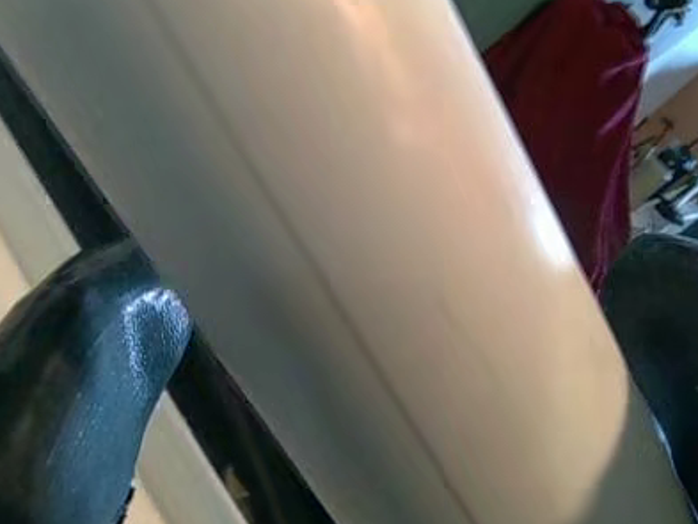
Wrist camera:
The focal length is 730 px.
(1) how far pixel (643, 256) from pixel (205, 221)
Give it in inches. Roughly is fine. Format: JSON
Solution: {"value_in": 2}
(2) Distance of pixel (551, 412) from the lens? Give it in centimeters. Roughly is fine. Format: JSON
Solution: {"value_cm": 7}
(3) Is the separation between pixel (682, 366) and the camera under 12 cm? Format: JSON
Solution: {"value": true}
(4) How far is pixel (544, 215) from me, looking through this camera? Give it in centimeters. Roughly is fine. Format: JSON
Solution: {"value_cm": 7}
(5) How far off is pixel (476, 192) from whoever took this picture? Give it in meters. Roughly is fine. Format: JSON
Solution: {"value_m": 0.06}
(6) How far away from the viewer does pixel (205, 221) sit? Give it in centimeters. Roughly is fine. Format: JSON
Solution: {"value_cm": 6}
